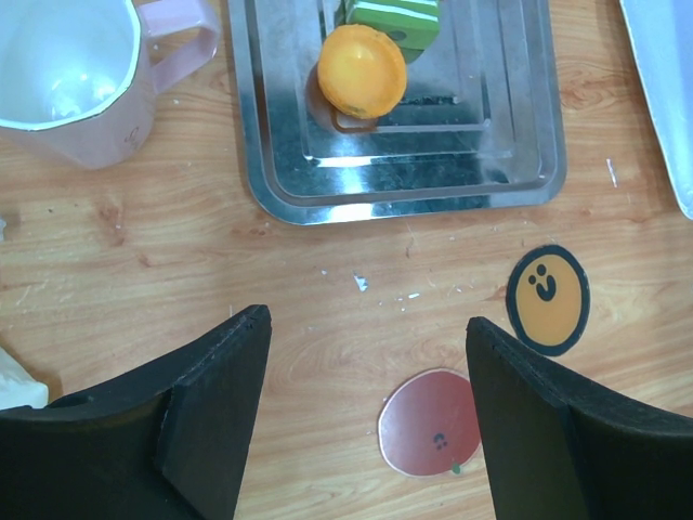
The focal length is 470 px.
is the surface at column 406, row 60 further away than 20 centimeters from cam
yep
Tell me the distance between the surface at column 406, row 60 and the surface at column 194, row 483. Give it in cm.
33.8 centimeters
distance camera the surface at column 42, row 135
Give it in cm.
19.7 centimeters
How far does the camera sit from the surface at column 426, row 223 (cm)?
35.4 centimeters
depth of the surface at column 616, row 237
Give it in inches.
15.8 inches
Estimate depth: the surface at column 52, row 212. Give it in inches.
11.4 inches
